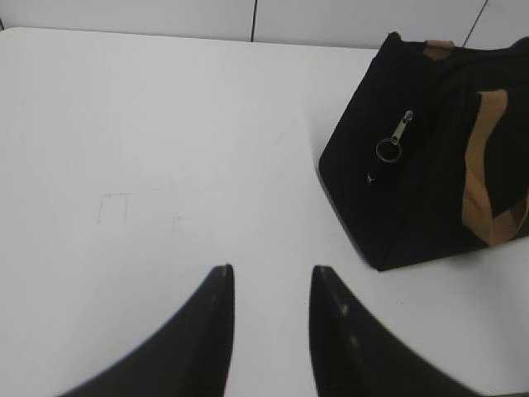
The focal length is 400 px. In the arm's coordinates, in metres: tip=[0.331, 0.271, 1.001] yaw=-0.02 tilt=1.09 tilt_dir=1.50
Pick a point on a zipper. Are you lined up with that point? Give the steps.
Zipper: at (396, 139)
Where the gripper would land if lowered straight down: below the picture
Offset right in the picture ~ 0.114 m
Offset up in the picture ~ 0.197 m
Picture right, in the arm's axes = (cos(yaw), sin(yaw)) = (cos(-0.02), sin(-0.02)) = (1.000, -0.020)
Picture up, in the arm's axes = (-sin(yaw), cos(yaw)) = (0.020, 1.000)
Move = offset right * picture right + offset up * picture up = 0.114 * (1.000, -0.020) + 0.197 * (0.020, 1.000) = (0.118, 0.195) m
Goal = tip + move = (0.331, 0.271) + (0.118, 0.195) = (0.449, 0.466) m
Length of the move = sqrt(0.118**2 + 0.195**2) = 0.228 m
Lined up (within 0.02 m)? 0.228 >= 0.02, so no
